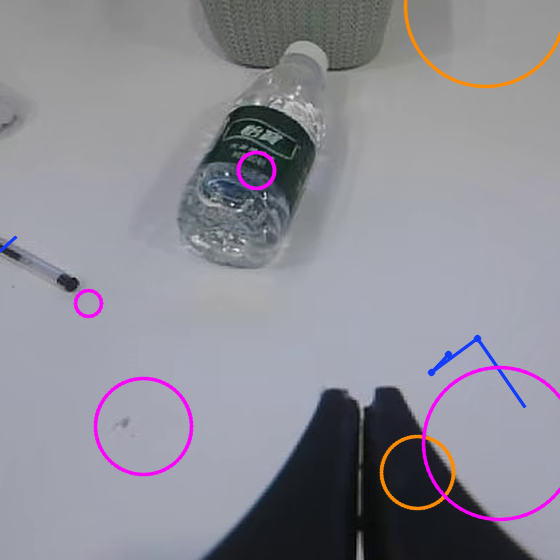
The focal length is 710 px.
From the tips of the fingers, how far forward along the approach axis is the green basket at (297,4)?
428 mm
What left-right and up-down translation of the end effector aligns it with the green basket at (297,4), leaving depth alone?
33 mm to the left and 29 mm up
